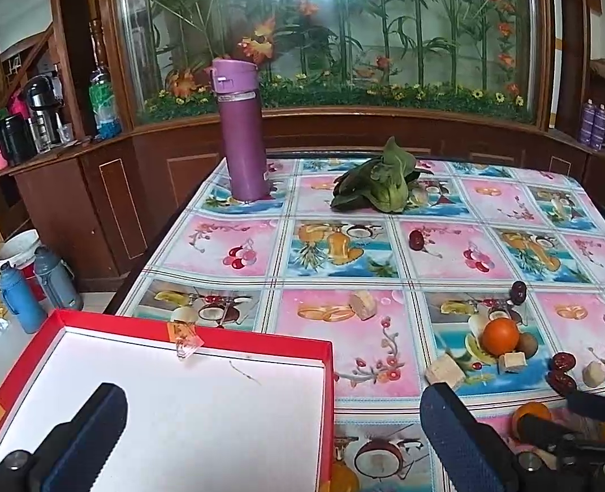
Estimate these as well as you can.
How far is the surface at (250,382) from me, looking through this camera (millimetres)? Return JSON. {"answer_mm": 250}
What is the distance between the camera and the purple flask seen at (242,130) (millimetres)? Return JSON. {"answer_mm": 484}
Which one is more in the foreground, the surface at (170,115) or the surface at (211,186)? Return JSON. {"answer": "surface at (211,186)"}
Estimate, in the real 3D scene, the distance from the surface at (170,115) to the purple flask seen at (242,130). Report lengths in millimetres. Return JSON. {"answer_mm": 994}
